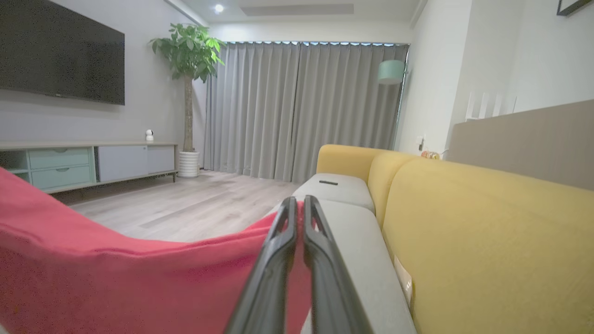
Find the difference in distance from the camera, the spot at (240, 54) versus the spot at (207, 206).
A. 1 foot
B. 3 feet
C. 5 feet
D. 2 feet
C.
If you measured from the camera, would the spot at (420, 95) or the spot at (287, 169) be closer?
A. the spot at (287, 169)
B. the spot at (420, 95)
B.
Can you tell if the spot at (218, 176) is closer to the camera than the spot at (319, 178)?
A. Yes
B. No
B.
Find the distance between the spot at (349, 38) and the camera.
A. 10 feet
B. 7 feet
A.
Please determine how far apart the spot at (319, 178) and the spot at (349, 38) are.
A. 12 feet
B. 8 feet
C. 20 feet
B.
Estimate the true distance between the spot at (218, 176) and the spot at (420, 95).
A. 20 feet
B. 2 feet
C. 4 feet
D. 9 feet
D.
